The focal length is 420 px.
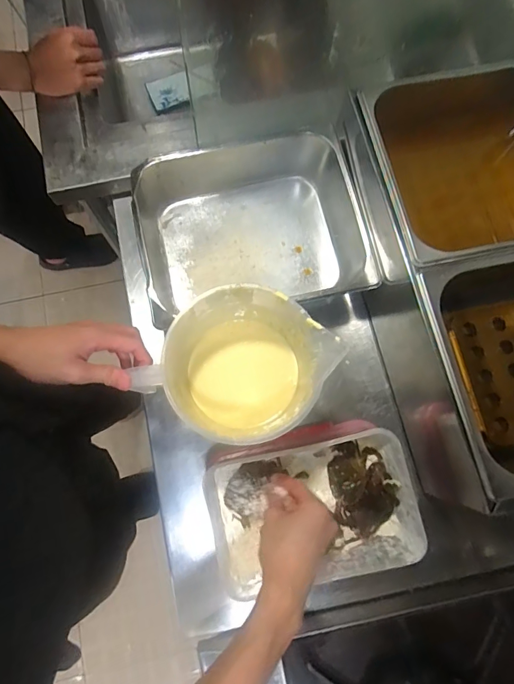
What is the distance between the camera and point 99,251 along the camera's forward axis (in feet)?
4.656

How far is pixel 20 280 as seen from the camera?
143.7 cm

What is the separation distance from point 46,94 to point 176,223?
0.300m

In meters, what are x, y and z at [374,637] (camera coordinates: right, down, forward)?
(0.143, 0.363, 0.534)

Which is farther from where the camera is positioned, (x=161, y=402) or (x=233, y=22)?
(x=233, y=22)

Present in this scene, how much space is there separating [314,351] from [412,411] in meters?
0.288

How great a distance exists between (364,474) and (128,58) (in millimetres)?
1124

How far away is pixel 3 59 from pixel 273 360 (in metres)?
0.607

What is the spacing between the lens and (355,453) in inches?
23.56

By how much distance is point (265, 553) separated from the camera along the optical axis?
428 mm

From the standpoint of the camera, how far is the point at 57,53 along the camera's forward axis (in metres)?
0.623

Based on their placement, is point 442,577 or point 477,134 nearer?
point 442,577

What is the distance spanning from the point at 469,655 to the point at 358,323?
43.6 centimetres

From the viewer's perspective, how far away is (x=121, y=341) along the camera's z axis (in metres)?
0.431

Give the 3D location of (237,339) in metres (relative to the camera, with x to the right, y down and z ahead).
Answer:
(-0.026, -0.004, 0.528)

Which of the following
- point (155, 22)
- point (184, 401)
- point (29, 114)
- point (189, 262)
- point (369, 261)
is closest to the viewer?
point (184, 401)

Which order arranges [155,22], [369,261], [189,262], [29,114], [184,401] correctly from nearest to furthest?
[184,401] < [369,261] < [189,262] < [155,22] < [29,114]

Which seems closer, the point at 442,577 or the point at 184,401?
the point at 184,401

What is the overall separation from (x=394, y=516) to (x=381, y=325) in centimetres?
27.3

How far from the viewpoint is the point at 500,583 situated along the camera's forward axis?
0.575 m

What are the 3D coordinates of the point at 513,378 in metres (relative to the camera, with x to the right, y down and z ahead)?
(0.354, 0.049, 0.599)

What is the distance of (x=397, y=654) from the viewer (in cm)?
53.2

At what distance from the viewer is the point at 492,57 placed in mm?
582
